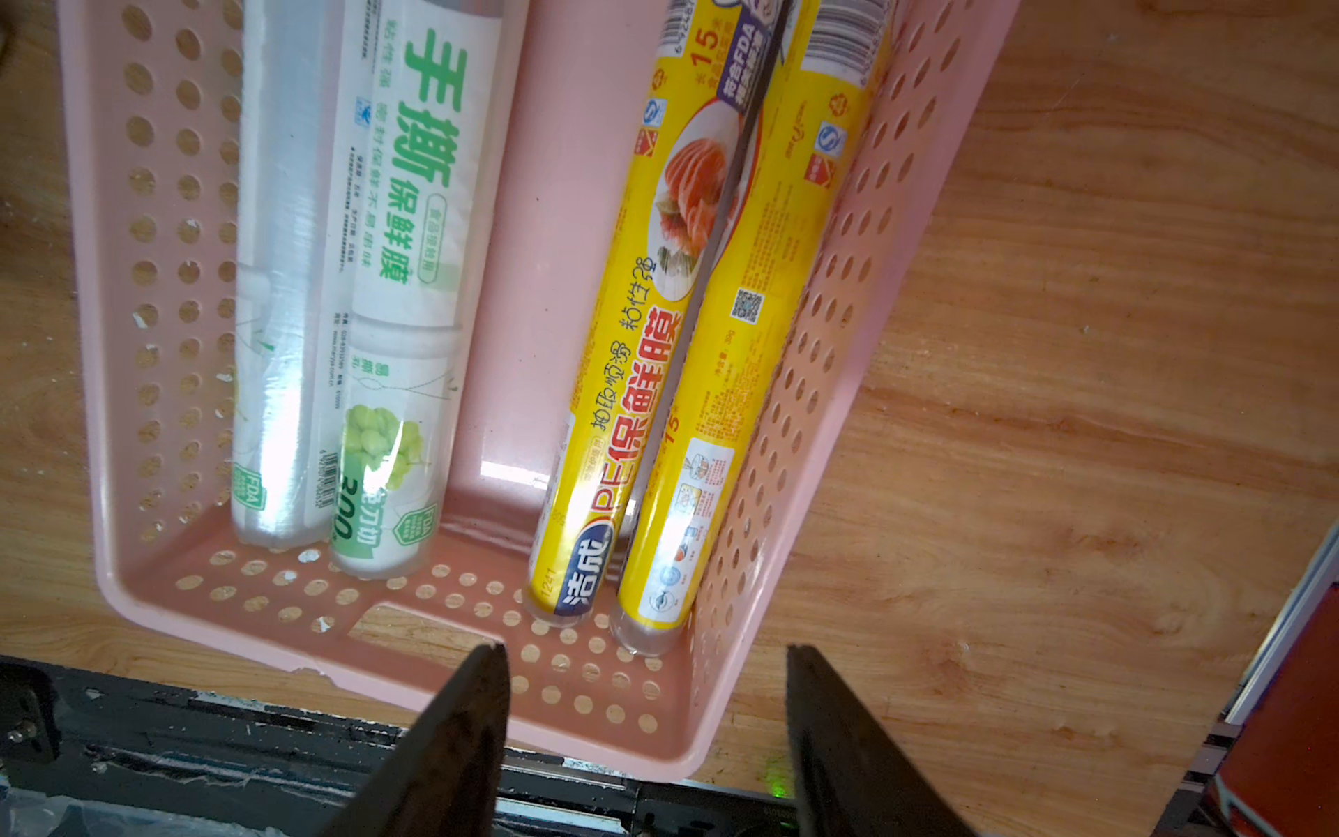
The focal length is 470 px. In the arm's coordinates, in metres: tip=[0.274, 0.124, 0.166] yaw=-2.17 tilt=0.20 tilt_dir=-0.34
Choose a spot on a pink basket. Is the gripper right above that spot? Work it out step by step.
Pink basket: at (150, 56)
Going straight down, the gripper lands at: (675, 460)
Offset right in the picture ≈ -0.174 m
Offset up in the picture ≈ 0.136 m
Picture right, in the arm's axes = (cos(yaw), sin(yaw)) = (cos(-2.17), sin(-2.17)) = (-0.564, -0.826)
Picture up, in the arm's axes = (-sin(yaw), cos(yaw)) = (0.826, -0.564)
Move = offset right · picture right + offset up · picture up = -0.174 · (-0.564, -0.826) + 0.136 · (0.826, -0.564) = (0.210, 0.067) m
Target = tip + move = (0.274, 0.124) + (0.210, 0.067) = (0.484, 0.191) m
Length of the move = √(0.210² + 0.067²) = 0.220 m
Lined up (within 0.02 m)? 0.220 ≥ 0.02, so no
